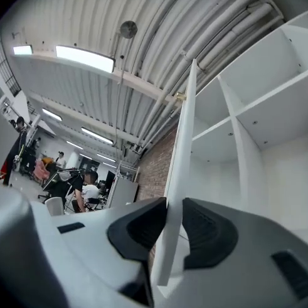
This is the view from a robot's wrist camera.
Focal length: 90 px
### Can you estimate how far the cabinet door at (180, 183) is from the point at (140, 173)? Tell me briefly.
284.2cm

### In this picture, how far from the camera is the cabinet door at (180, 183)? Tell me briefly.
Close to 10.8cm.

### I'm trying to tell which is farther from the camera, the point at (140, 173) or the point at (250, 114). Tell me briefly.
The point at (140, 173) is the more distant one.

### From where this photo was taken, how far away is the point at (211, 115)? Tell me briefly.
51.1cm from the camera.

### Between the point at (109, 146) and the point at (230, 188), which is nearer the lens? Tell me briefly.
That's the point at (230, 188).

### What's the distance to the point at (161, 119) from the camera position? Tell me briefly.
Roughly 157.0cm from the viewpoint.

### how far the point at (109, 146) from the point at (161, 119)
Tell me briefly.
~341.5cm

